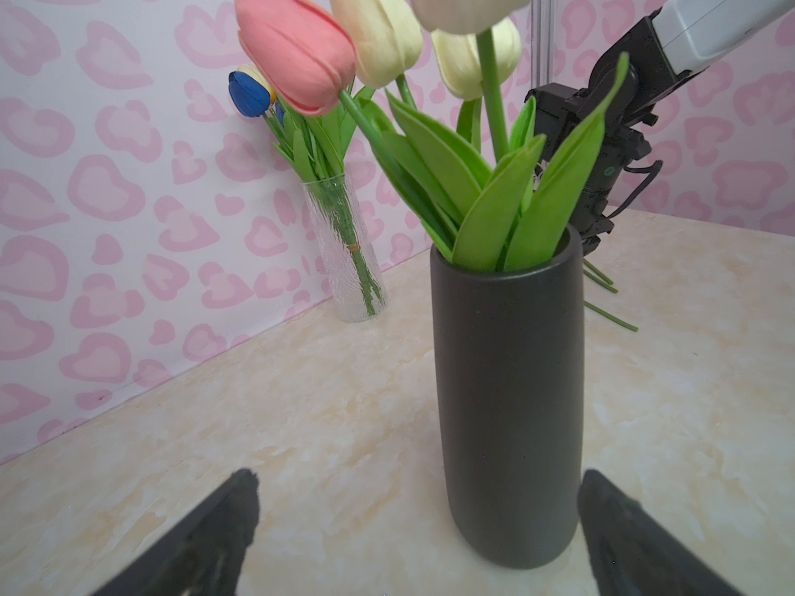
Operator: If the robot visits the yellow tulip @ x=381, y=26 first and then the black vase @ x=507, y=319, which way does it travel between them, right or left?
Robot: right
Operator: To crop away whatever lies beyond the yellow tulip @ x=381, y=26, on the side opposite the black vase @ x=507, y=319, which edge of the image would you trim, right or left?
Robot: left
